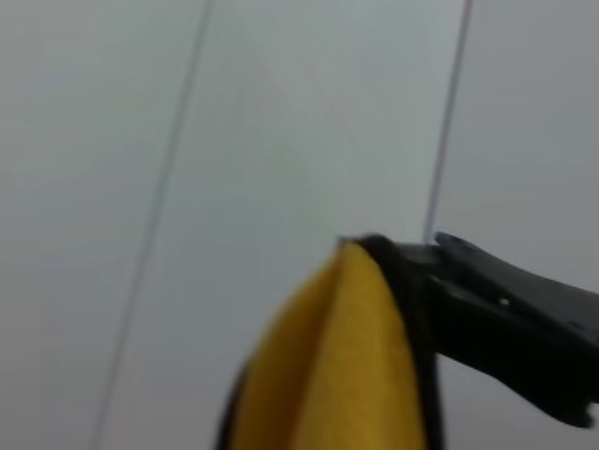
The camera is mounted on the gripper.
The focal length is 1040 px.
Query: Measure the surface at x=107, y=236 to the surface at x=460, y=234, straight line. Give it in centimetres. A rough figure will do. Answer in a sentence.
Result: The real-world distance between the surface at x=107, y=236 and the surface at x=460, y=234 is approximately 46 cm.
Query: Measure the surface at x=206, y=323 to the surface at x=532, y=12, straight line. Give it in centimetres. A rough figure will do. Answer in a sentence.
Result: The real-world distance between the surface at x=206, y=323 and the surface at x=532, y=12 is approximately 53 cm.
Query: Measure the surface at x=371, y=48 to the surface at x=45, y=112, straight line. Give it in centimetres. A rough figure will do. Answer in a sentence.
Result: The real-world distance between the surface at x=371, y=48 and the surface at x=45, y=112 is approximately 41 cm.
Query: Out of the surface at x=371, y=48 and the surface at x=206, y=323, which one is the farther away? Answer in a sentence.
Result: Comparing the surface at x=206, y=323 and the surface at x=371, y=48, the more distant object is the surface at x=371, y=48.
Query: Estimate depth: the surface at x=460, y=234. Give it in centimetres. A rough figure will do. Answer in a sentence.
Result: Seen from the camera, the surface at x=460, y=234 lies at a depth of 102 cm.
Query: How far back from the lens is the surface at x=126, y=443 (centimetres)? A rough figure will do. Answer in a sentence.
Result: From the lens, the surface at x=126, y=443 is about 67 cm away.
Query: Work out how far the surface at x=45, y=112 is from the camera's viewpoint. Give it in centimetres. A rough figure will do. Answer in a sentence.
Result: The surface at x=45, y=112 sits 60 cm from the camera.
